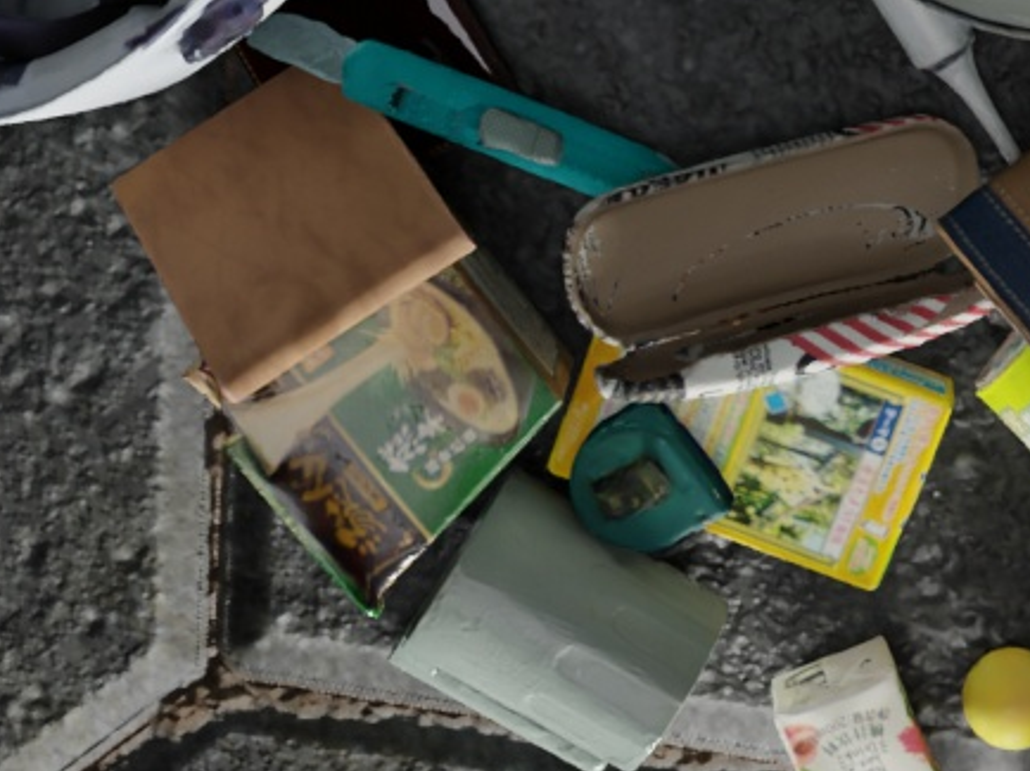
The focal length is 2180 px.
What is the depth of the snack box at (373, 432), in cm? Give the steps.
Endpoints: (280, 520), (535, 307)
Actual span ≈ 12.6 cm
Span in the image = sqrt((535 - 280)^2 + (520 - 307)^2) = 332 px
Depth = focal length * actual span / span in the image = 2180 * 12.6 / 332 = 82.7 cm
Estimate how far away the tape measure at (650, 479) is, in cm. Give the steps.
Endpoints: (598, 422), (682, 542)
Actual span ≈ 5.6 cm
Span in the image = sqrt((682 - 598)^2 + (542 - 422)^2) = 146 px
Depth = focal length * actual span / span in the image = 2180 * 5.6 / 146 = 83.6 cm
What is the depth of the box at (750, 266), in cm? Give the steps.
Endpoints: (565, 283), (983, 179)
Actual span ≈ 15.7 cm
Span in the image = sqrt((983 - 565)^2 + (283 - 179)^2) = 431 px
Depth = focal length * actual span / span in the image = 2180 * 15.7 / 431 = 79.4 cm
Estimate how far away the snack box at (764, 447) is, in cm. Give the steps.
Endpoints: (578, 368), (923, 491)
Actual span ≈ 14.3 cm
Span in the image = sqrt((923 - 578)^2 + (491 - 368)^2) = 366 px
Depth = focal length * actual span / span in the image = 2180 * 14.3 / 366 = 85.2 cm
